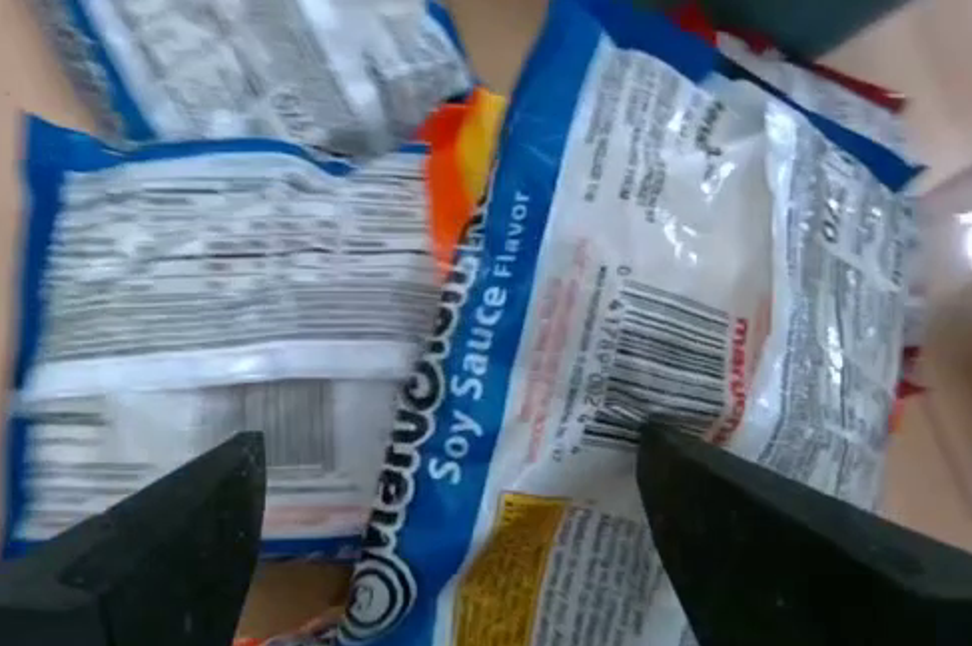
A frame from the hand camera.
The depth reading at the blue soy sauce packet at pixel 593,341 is 11 centimeters.
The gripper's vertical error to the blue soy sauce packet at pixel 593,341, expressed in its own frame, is 2 centimeters up.
